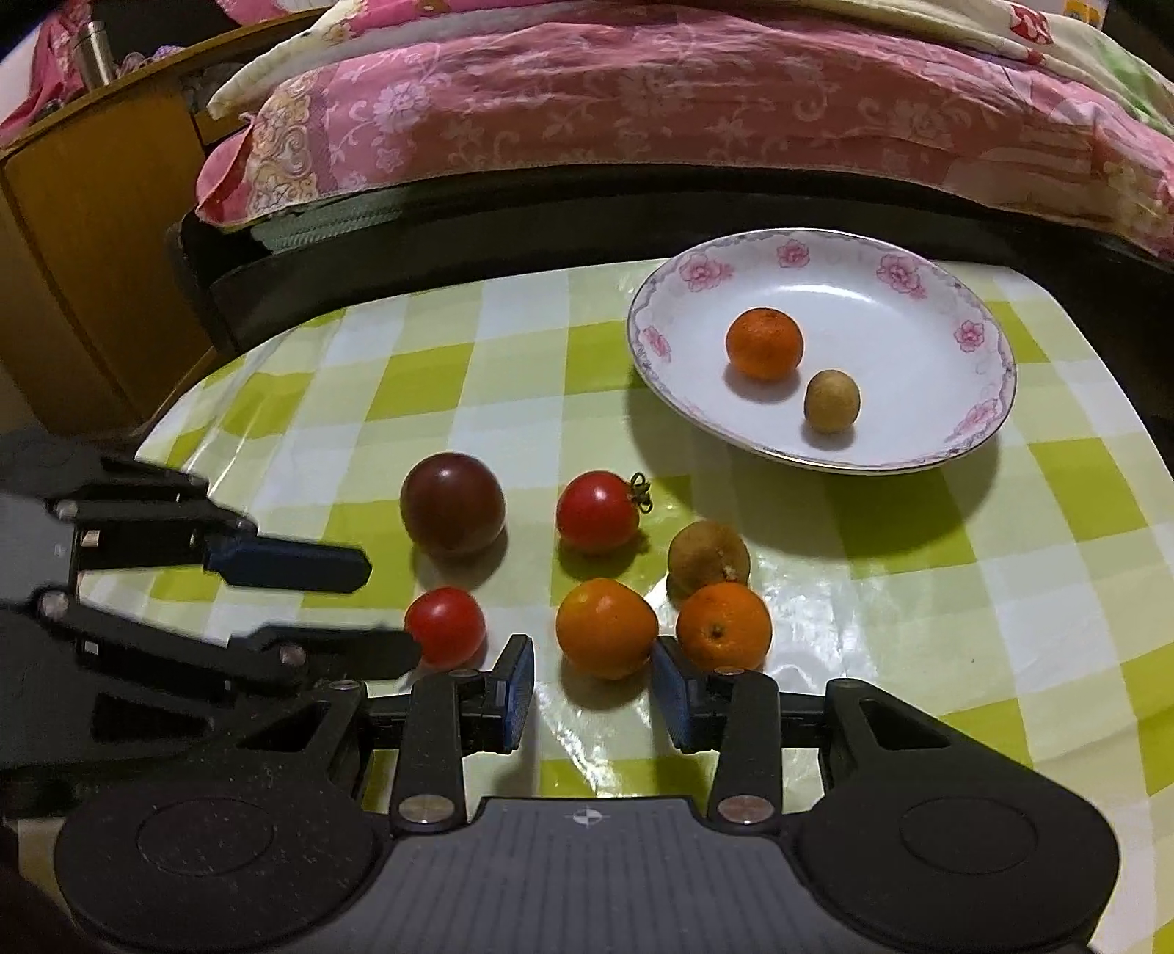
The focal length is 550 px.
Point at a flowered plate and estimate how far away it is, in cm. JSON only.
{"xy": [793, 253], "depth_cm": 27.3}
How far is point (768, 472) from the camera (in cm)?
21.8
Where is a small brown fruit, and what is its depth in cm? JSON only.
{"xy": [830, 400], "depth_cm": 19.9}
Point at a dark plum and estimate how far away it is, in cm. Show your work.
Pixel: (453, 503)
Edge pixels: (440, 452), (464, 560)
Apparent size = √((464 - 440)² + (560 - 452)²) = 111 px
True size ≈ 4.2 cm
Depth = focal length · true size / apparent size = 550 · 4.2 / 111 = 20.8 cm
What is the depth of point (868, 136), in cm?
24.0
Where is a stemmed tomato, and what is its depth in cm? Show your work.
Pixel: (596, 511)
Edge pixels: (555, 513), (644, 513)
Apparent size = 644 - 555 = 89 px
True size ≈ 3.3 cm
Depth = focal length · true size / apparent size = 550 · 3.3 / 89 = 20.4 cm
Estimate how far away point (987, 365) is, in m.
0.20
